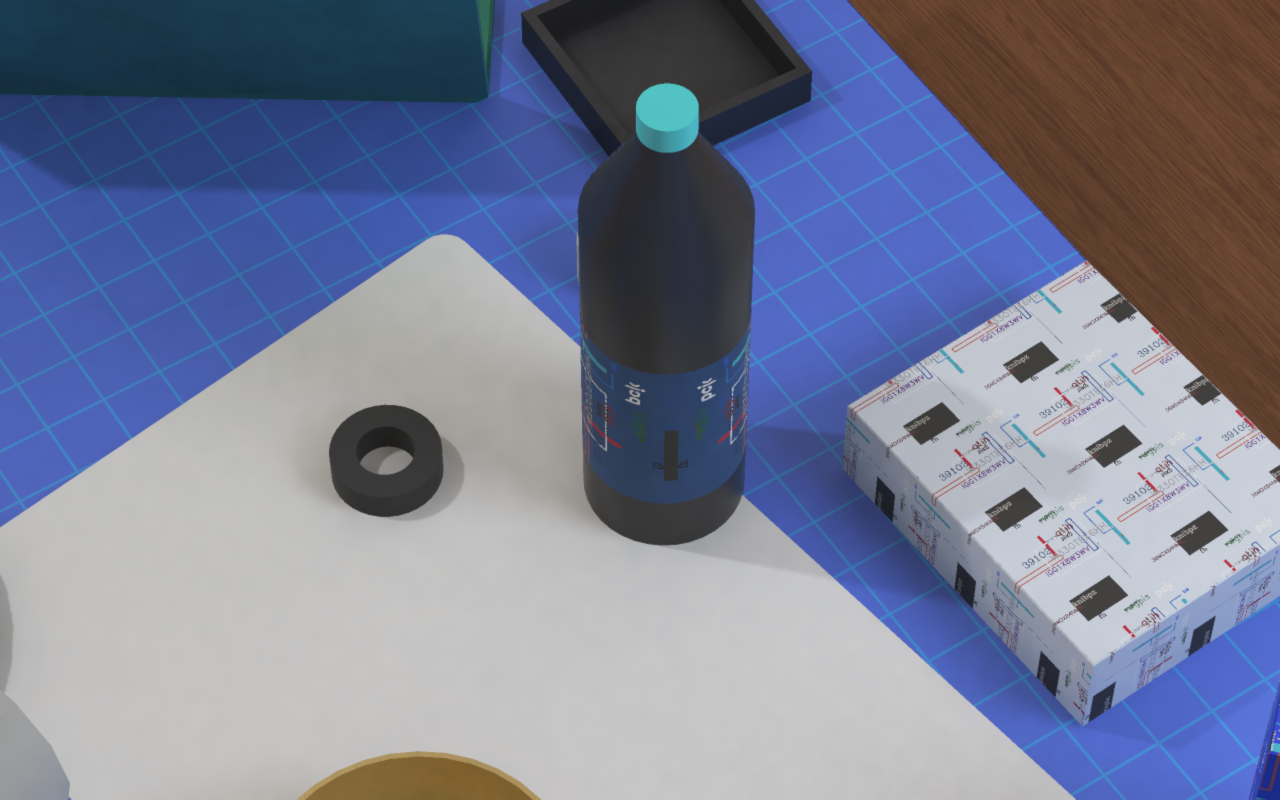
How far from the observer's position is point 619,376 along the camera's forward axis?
1.926 m

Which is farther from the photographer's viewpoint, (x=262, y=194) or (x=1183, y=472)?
(x=262, y=194)

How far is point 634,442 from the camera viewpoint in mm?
1966

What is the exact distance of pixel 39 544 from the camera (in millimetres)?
2039

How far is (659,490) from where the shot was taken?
6.550 feet

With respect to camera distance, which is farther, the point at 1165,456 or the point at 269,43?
the point at 269,43

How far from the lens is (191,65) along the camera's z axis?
2.177 metres

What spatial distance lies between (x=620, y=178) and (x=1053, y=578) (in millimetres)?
320

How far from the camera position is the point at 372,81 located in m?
2.195

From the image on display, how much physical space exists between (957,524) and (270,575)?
36.8cm

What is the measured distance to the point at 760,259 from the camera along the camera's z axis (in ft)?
7.071

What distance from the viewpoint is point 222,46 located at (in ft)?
7.046

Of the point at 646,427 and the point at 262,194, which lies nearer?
the point at 646,427

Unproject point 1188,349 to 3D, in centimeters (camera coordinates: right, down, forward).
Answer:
(42.7, -3.9, 294.9)

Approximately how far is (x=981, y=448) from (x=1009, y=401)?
0.115 feet

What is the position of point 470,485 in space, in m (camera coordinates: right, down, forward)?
(-0.092, 0.047, 2.062)

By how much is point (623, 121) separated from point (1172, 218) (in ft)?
3.029
